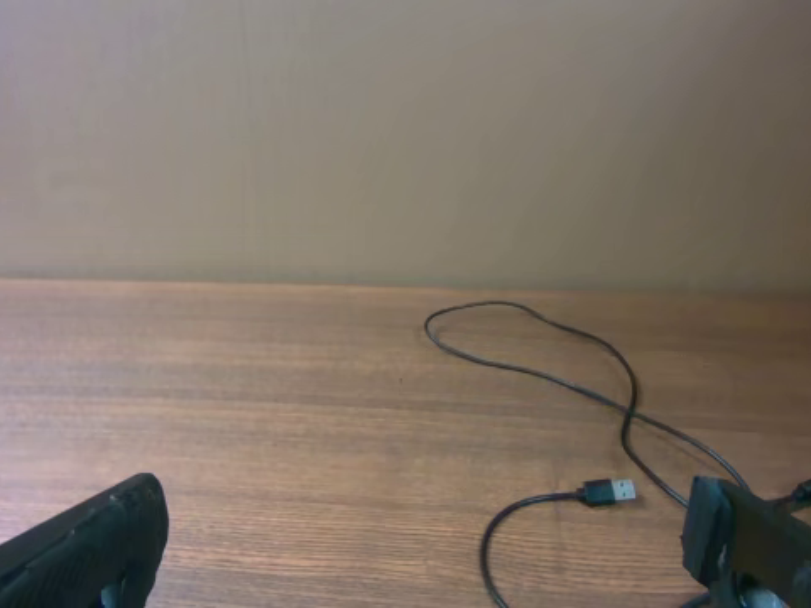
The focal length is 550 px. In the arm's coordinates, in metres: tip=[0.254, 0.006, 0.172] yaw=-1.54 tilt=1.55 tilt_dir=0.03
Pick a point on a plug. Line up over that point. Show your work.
Plug: at (614, 492)
Where the gripper would land: below the picture
Offset right in the picture ≈ 0.112 m
Offset up in the picture ≈ 0.183 m
Picture right, in the arm's axes = (cos(yaw), sin(yaw)) = (cos(-1.54), sin(-1.54)) = (0.031, -1.000)
Picture up, in the arm's axes = (-sin(yaw), cos(yaw)) = (1.000, 0.031)
Move = offset right × picture right + offset up × picture up = 0.112 × (0.031, -1.000) + 0.183 × (1.000, 0.031) = (0.186, -0.106) m
Target = tip + move = (0.254, 0.006) + (0.186, -0.106) = (0.440, -0.100) m
Distance to move = √(0.186² + (-0.106)²) = 0.214 m
Already lined up (within 0.02 m)? 0.214 ≥ 0.02, so no
